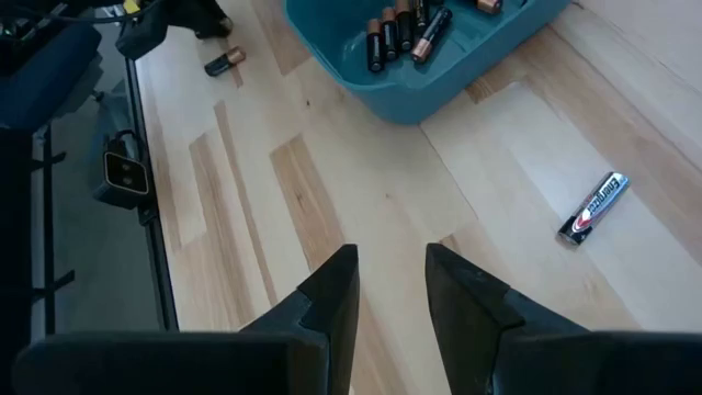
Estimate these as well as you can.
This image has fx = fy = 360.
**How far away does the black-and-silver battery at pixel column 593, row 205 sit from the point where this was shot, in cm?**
It's about 21.2 cm away.

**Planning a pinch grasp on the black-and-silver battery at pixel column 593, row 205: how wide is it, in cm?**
Approximately 1.5 cm.

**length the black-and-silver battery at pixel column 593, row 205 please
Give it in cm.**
It measures roughly 5.2 cm.

